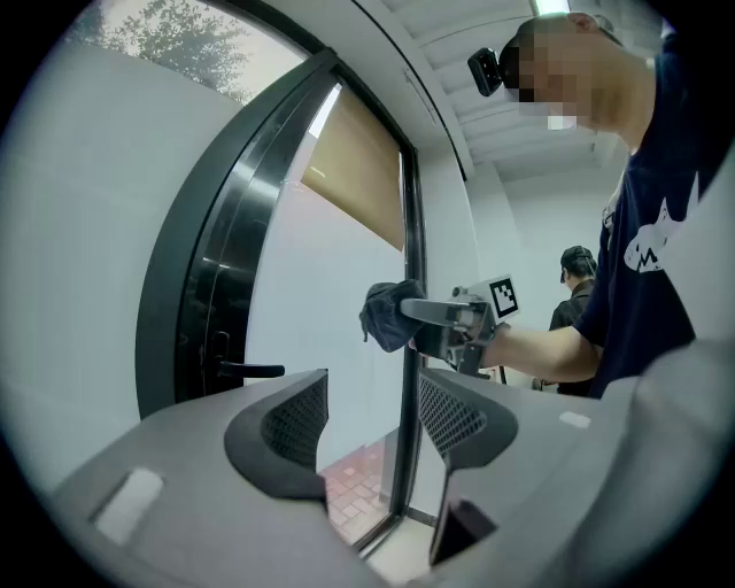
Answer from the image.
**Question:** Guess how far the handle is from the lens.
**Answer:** 0.232 m.

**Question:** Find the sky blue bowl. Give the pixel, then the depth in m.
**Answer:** No sky blue bowl in view.

